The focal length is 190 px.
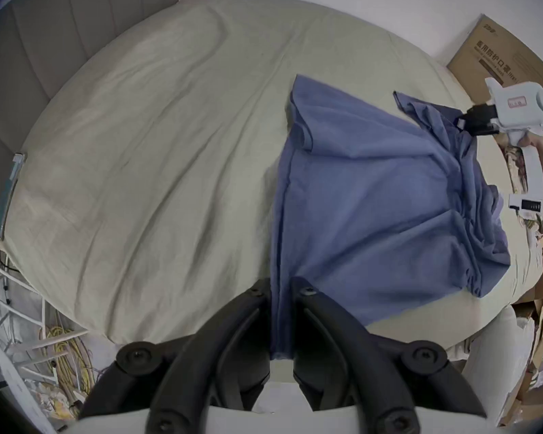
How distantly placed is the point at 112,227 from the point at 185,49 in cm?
32.2

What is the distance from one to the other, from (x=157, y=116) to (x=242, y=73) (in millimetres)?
133

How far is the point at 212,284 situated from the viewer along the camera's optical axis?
145 millimetres

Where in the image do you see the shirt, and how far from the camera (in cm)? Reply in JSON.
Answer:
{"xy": [371, 191], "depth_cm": 17.8}

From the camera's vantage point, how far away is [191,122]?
0.604 ft

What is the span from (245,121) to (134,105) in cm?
15.9

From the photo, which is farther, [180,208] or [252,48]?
[252,48]

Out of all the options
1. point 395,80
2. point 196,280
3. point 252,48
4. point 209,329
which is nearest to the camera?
point 209,329

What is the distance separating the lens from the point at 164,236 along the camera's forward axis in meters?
0.15

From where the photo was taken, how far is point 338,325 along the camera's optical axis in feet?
0.21

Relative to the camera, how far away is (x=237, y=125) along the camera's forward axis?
0.619 feet

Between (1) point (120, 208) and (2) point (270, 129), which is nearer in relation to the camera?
(1) point (120, 208)

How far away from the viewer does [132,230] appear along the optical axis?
0.14 m

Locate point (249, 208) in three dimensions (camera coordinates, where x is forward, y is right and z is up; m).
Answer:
(0.163, -0.019, 0.007)

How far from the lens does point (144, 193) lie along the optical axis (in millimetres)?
156

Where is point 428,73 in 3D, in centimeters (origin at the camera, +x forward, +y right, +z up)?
(37.4, 52.5, 46.9)

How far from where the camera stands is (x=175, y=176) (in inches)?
6.52

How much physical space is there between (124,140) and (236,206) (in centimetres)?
15.9
